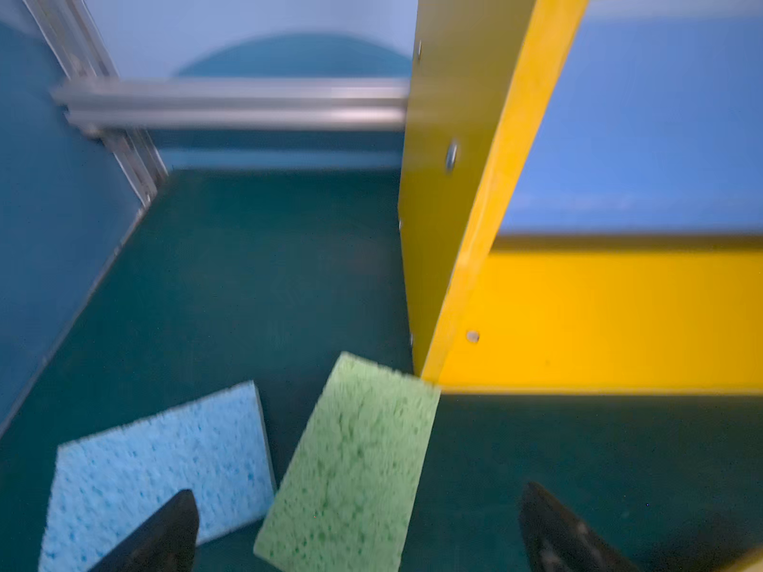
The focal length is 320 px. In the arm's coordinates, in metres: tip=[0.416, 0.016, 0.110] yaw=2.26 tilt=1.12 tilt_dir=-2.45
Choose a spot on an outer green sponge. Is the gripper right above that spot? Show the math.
Outer green sponge: at (338, 517)
Where the gripper would land: (352, 534)
Error right in the image ≈ -0.008 m
Error up in the image ≈ 0.006 m
Image right, in the arm's axes = (cos(yaw), sin(yaw)) = (cos(2.26), sin(2.26)) = (-0.636, 0.772)
Image up, in the arm's axes = (-sin(yaw), cos(yaw)) = (-0.772, -0.636)
Move = error right · image right + error up · image up = -0.008 · (-0.636, 0.772) + 0.006 · (-0.772, -0.636) = (0.000, -0.010) m
Goal = tip + move = (0.416, 0.016) + (0.000, -0.010) = (0.416, 0.006) m
Distance to move = √(0.000² + (-0.010)²) = 0.010 m
Lined up (within 0.02 m)? 0.010 < 0.02, so yes
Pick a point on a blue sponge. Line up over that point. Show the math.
Blue sponge: at (198, 447)
Where the gripper would land: (352, 534)
Error right in the image ≈ -0.093 m
Error up in the image ≈ 0.043 m
Image right, in the arm's axes = (cos(yaw), sin(yaw)) = (cos(2.26), sin(2.26)) = (-0.636, 0.772)
Image up, in the arm's axes = (-sin(yaw), cos(yaw)) = (-0.772, -0.636)
Move = error right · image right + error up · image up = -0.093 · (-0.636, 0.772) + 0.043 · (-0.772, -0.636) = (0.026, -0.099) m
Goal = tip + move = (0.416, 0.016) + (0.026, -0.099) = (0.442, -0.083) m
Distance to move = √(0.026² + (-0.099)²) = 0.102 m
Lined up before moving (within 0.02 m)? 0.102 ≥ 0.02, so no
